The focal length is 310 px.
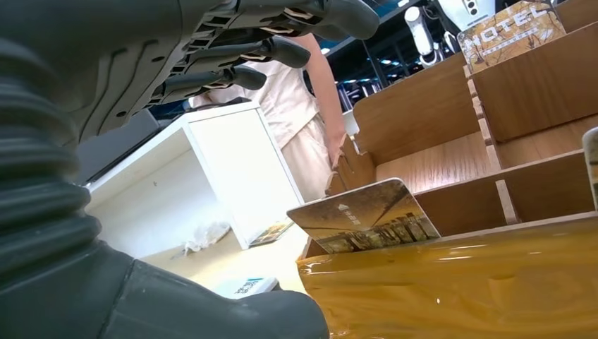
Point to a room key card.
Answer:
[364, 216]

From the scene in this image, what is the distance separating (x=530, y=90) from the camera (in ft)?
0.560
